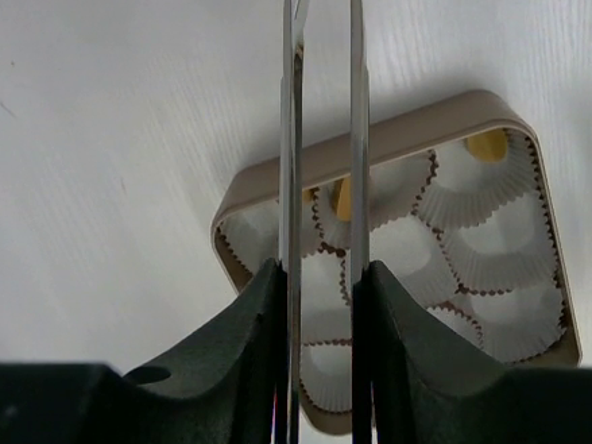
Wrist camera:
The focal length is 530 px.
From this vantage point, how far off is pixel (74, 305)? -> Pixel (74, 305) is at a depth of 40.0 centimetres.
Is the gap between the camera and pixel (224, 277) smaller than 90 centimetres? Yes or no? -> yes
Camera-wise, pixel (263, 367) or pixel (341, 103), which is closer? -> Looking at pixel (263, 367) and pixel (341, 103), the camera sits closer to pixel (263, 367).
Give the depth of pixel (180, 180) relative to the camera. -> Looking through the camera, pixel (180, 180) is about 34.5 centimetres away.
